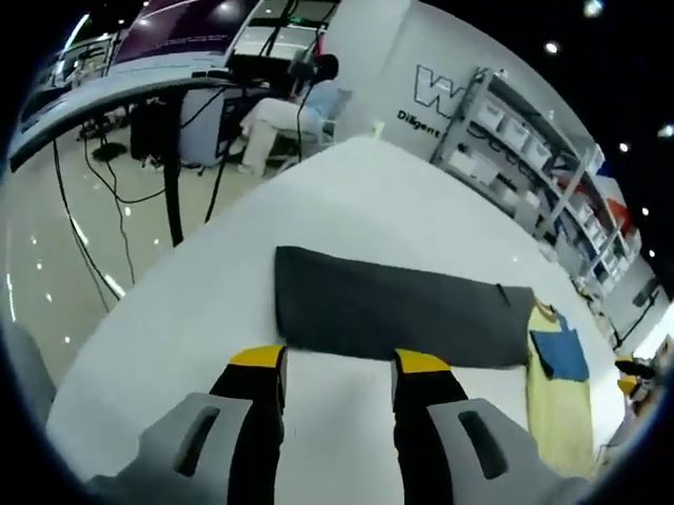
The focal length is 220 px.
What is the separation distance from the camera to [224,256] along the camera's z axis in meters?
0.163

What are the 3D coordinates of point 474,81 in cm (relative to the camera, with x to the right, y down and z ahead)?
(147.0, -188.0, 158.3)

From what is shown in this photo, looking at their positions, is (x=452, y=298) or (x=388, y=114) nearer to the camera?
(x=452, y=298)

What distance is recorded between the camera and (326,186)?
0.316 metres

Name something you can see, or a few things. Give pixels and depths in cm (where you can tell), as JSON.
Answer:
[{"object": "yellow garment", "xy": [558, 405]}, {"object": "tabletop", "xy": [379, 189], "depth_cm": 38.2}, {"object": "dark grey sheet", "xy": [400, 310], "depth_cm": 18.6}, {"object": "blue panel", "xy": [560, 356]}]

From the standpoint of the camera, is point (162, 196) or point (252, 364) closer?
point (252, 364)

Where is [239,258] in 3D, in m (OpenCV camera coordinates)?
(-0.082, 0.005, 0.167)

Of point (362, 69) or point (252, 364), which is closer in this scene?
point (252, 364)

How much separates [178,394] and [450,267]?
0.311 m

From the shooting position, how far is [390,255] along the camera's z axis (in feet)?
0.800

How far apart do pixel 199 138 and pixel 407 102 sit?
7.112ft

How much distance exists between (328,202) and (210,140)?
1839 millimetres

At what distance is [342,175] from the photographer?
372 mm

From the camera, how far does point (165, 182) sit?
0.338 meters

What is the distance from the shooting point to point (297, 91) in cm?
188.1

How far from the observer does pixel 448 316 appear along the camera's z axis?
20.3cm

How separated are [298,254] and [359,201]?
0.519 ft

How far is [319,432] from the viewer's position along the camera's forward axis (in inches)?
3.72
